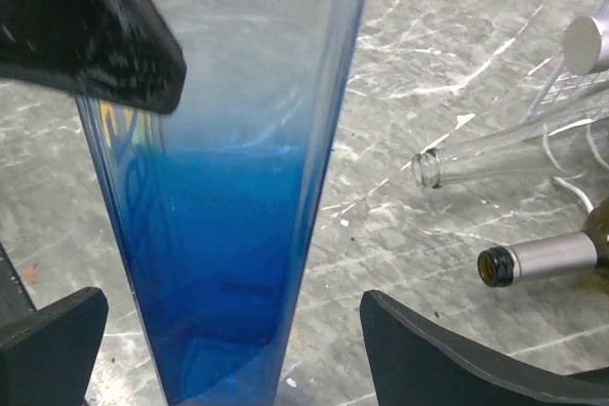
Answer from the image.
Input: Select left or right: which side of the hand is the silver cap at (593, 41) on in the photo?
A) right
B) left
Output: A
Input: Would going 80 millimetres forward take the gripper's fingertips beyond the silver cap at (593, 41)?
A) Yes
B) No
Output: B
